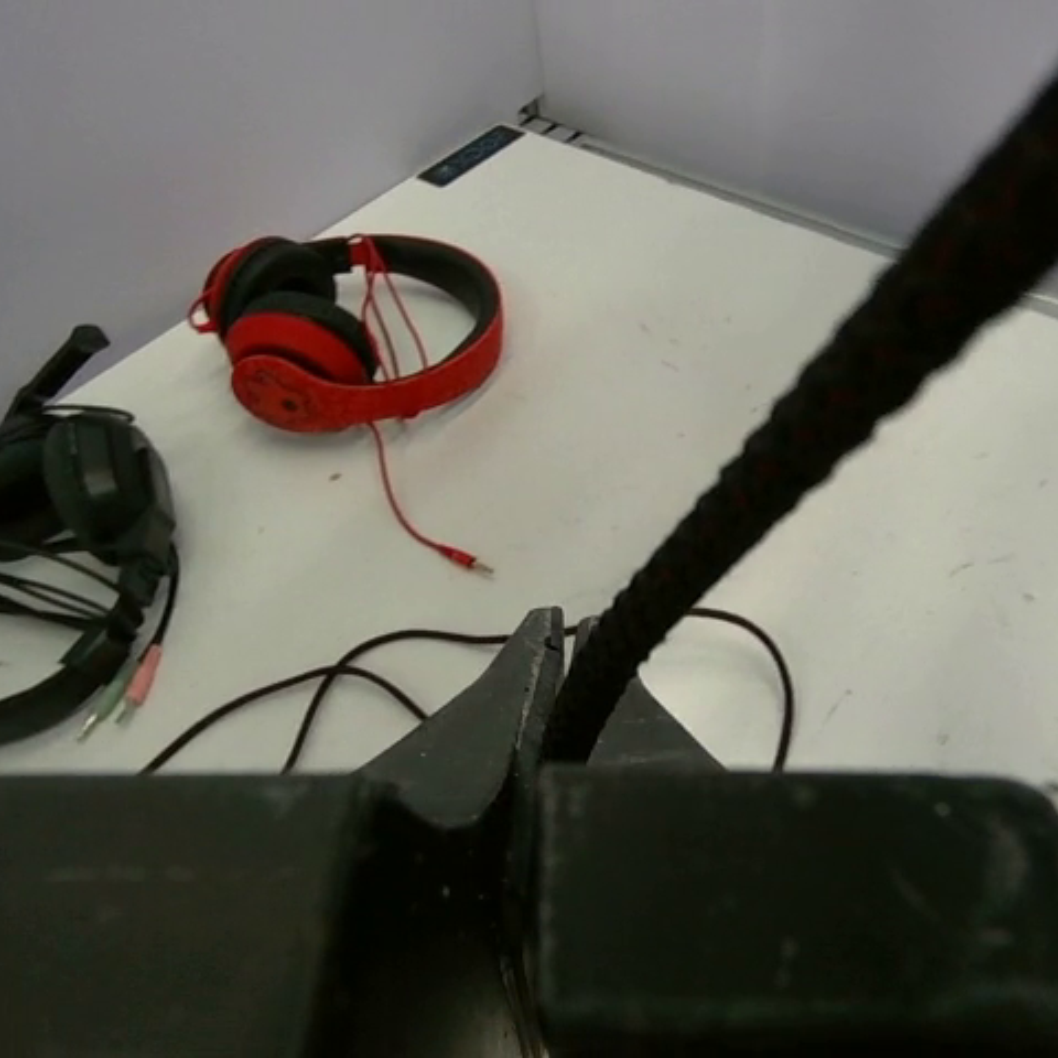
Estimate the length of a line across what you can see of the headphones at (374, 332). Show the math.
Physical size ≈ 17.2 cm
Edge pixels: (219, 336), (501, 330)
Size in pixels = sqrt((501 - 219)^2 + (336 - 330)^2) = 282 px
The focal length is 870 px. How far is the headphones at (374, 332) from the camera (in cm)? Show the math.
Depth = focal length * physical size / size in pixels = 870 * 17.2 / 282 = 53.1 cm
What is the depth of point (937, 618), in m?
0.452
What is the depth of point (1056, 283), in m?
0.633
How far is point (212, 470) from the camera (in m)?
0.548
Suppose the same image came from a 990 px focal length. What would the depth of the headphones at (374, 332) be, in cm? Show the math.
Depth = focal length * physical size / size in pixels = 990 * 17.2 / 282 = 60.4 cm
